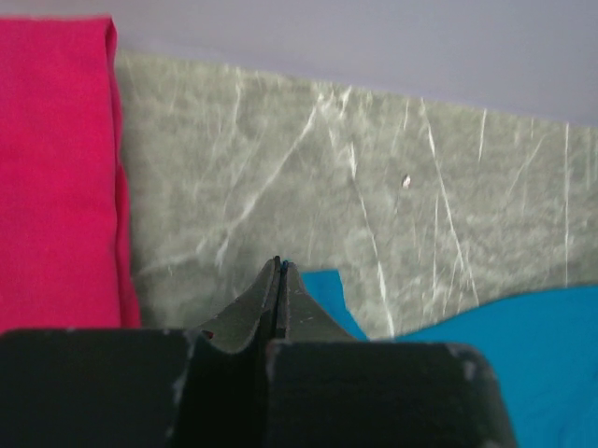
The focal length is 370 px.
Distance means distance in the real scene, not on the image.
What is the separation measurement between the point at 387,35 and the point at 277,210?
0.645 feet

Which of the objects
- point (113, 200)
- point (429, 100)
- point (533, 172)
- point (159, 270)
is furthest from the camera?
point (533, 172)

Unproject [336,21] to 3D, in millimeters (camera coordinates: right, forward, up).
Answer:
(35, 323, 182)

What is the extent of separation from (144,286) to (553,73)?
463 mm

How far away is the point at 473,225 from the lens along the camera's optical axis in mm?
377

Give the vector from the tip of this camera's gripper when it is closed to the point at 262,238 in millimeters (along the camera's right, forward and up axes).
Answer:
(-22, 138, 8)

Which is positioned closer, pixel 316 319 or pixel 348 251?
pixel 316 319

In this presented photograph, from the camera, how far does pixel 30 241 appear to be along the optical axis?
0.541ft

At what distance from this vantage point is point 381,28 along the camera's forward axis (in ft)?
1.098

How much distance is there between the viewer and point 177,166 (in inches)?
10.64

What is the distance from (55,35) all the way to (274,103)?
161 millimetres

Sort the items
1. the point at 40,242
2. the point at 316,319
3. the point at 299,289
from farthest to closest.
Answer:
the point at 40,242
the point at 299,289
the point at 316,319

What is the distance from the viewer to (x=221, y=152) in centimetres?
28.5

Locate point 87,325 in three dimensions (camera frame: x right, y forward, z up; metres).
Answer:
(-0.101, 0.173, -0.047)

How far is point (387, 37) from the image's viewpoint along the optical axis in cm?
33.8

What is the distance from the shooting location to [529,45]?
37.4 cm

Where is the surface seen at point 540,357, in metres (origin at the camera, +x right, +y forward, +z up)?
(0.257, 0.383, -0.139)

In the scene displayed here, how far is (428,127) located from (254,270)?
234 millimetres

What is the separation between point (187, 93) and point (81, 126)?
11.5 cm

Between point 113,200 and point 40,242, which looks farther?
point 113,200

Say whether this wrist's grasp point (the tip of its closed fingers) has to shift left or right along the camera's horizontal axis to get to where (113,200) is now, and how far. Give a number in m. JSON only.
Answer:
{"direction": "left", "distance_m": 0.091}

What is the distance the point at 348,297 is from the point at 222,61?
22.0 centimetres

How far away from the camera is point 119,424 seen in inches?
1.14

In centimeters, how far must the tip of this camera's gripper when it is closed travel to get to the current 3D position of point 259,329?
6.8

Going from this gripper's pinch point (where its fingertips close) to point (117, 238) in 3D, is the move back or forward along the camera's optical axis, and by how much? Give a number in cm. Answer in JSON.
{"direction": "forward", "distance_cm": 4.5}

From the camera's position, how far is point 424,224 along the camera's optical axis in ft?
1.156
